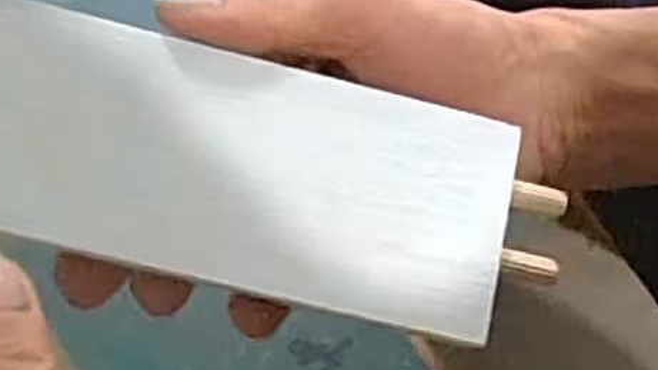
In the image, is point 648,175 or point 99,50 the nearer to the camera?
point 99,50

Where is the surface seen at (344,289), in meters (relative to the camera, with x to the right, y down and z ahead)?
(0.004, 0.028, 0.270)

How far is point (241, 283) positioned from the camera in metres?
0.266

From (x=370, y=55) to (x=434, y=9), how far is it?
24 mm

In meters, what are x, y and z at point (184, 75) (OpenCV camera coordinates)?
(-0.040, -0.031, 0.272)

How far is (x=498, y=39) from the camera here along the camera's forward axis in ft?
0.947

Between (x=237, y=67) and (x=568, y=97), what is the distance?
104 mm

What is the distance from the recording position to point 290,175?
0.895 ft

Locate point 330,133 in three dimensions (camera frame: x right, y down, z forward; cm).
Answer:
(0.0, -1.5, 27.7)

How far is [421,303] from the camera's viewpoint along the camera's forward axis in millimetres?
273

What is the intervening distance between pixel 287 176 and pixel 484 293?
0.064 metres

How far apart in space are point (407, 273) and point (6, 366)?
0.109m

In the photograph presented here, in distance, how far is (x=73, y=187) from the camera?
262 mm

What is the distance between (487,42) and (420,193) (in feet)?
0.163

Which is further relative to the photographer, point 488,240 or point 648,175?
point 648,175

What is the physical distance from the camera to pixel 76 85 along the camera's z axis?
0.268 m

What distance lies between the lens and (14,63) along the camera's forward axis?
0.870 ft

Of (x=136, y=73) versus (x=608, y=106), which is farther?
(x=608, y=106)

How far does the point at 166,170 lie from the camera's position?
0.267 metres

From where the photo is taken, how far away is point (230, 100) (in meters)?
0.273
